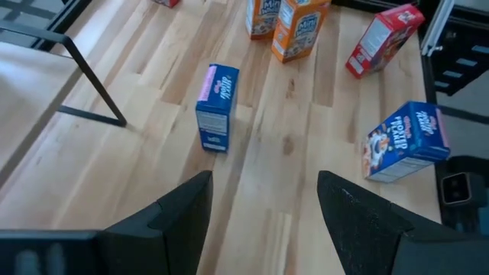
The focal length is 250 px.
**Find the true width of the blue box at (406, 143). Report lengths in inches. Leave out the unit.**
3.3

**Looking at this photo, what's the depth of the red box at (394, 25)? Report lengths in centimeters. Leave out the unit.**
39.1

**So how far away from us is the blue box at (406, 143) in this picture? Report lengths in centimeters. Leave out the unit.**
31.2

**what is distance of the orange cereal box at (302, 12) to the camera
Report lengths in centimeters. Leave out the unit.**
40.5

